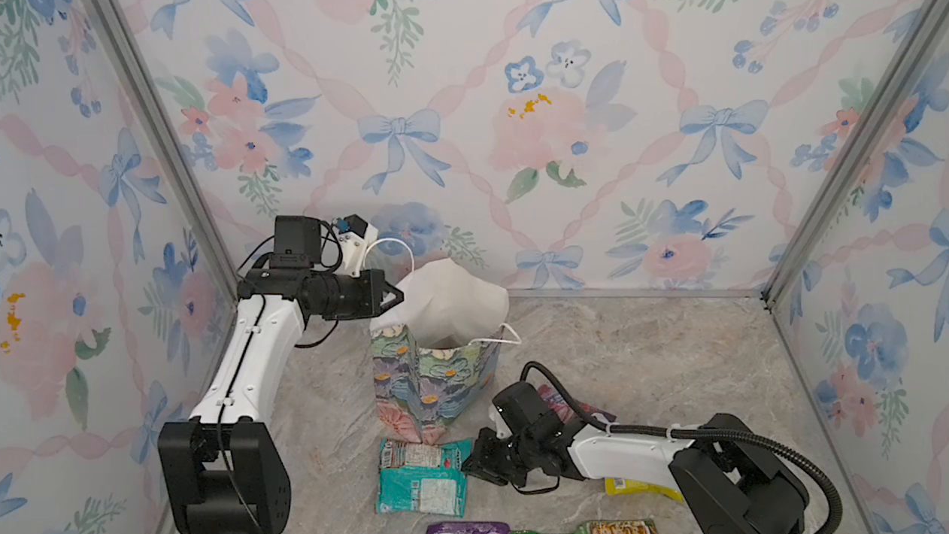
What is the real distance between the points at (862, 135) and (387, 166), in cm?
82.3
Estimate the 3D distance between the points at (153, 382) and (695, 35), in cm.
104.4
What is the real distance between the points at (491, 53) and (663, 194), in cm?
42.2
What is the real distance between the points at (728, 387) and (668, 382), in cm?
11.2
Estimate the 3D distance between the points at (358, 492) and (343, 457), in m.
0.072
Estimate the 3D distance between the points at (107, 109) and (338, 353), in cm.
54.1
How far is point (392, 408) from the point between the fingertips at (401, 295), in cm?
21.4
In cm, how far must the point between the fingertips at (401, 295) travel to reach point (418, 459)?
27.5
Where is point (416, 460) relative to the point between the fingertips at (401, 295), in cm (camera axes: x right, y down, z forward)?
1.8, 27.0, 5.5
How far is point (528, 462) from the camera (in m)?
0.817
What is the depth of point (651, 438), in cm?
61.7
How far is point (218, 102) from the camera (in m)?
0.934
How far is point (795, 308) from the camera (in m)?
1.202
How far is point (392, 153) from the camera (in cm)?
101.6
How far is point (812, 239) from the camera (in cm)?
110.9
